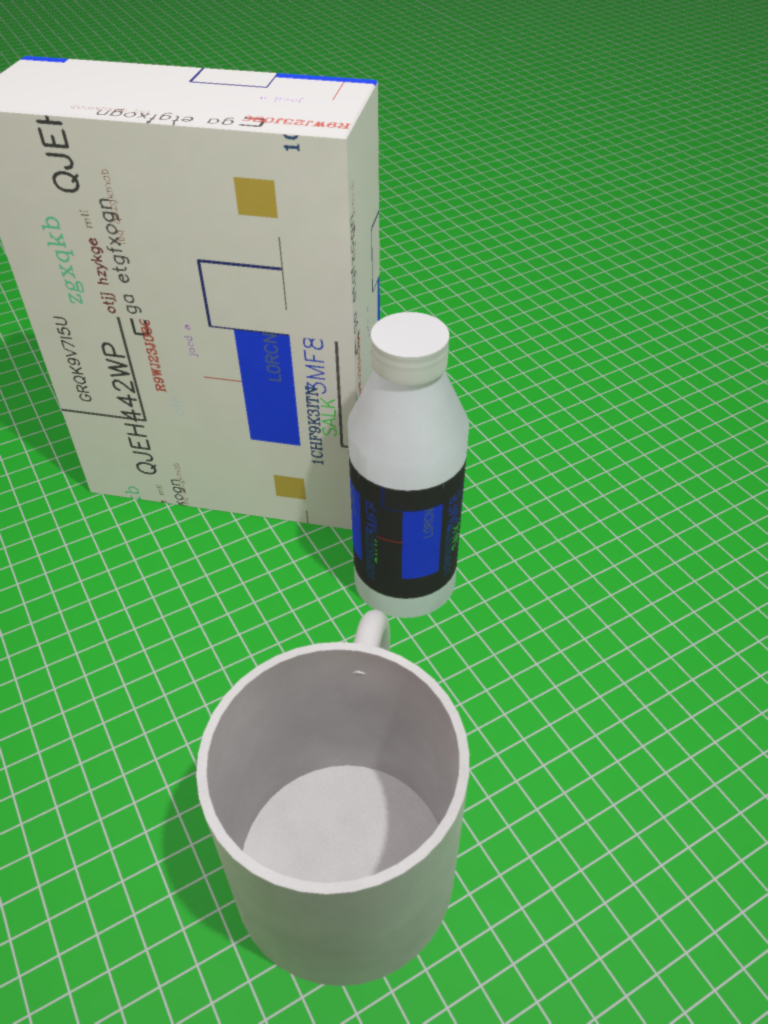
The mug at (337, 805) is at a depth of 34.4 centimetres.
The bottle at (407, 469) lies at roughly 34.3 centimetres from the camera.
As the crow flies, the bottle at (407, 469) to the box at (198, 274) is 12.1 centimetres.
The z-distance from the camera to the spot at (388, 701) is 31.3 centimetres.
The distance between the lens and the box at (198, 274) is 35.8 centimetres.
The z-distance from the camera to the spot at (123, 343) is 39.3 centimetres.
distance from the spot at (691, 996) to the mug at (337, 805) is roughly 14.4 centimetres
